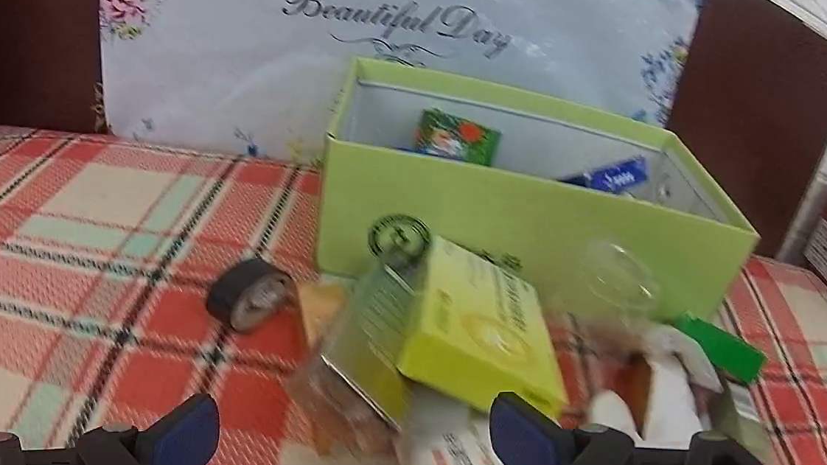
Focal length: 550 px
For a grab at the centre of this view, which way should the robot correct to get the black tape roll, right or left?
A. left
B. right

A

If you swept your gaze across the photo from one side edge to the other, which edge, right or left, should you start from to reach the black tape roll as early as possible?
A. right
B. left

B

